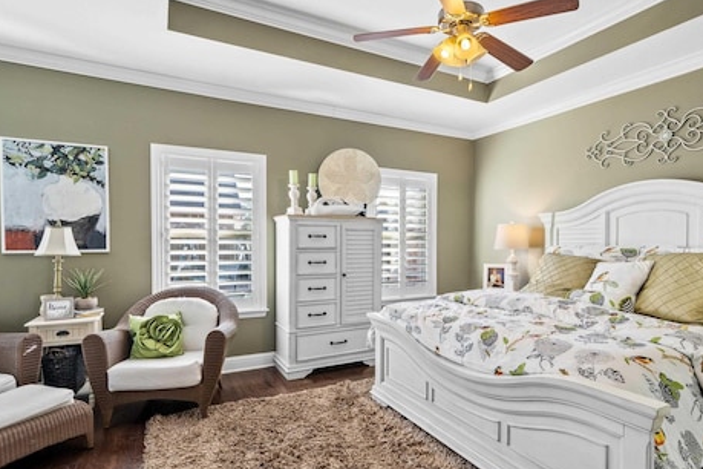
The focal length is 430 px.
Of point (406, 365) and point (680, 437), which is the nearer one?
point (680, 437)

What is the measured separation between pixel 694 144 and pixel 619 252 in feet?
3.27

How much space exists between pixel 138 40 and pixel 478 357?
125 inches

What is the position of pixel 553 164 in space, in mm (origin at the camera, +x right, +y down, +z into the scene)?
(2093, -716, 4245)

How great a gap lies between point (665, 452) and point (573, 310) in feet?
3.71

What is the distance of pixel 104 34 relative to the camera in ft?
10.3

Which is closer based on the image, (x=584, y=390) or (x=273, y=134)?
(x=584, y=390)

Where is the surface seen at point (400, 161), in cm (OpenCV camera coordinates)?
(59, -85, 495)

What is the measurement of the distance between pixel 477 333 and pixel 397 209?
2.80 metres

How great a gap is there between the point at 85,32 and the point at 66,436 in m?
2.63

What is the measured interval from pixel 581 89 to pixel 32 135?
463 cm

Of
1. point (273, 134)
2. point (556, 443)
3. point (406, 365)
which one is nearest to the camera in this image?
point (556, 443)

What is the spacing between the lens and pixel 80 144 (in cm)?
361

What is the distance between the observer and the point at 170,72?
3805 mm

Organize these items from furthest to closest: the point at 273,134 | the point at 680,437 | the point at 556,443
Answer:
the point at 273,134 → the point at 556,443 → the point at 680,437

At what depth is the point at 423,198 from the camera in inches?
203

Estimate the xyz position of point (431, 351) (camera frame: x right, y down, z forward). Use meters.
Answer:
(0.50, 0.73, 2.60)

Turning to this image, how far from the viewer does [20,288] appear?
3.43m

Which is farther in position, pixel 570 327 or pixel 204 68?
pixel 204 68

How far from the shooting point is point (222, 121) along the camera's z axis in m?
4.11

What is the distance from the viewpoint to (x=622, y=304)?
2586 millimetres

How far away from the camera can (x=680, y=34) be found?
2804 mm

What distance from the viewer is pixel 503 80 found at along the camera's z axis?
4.10m
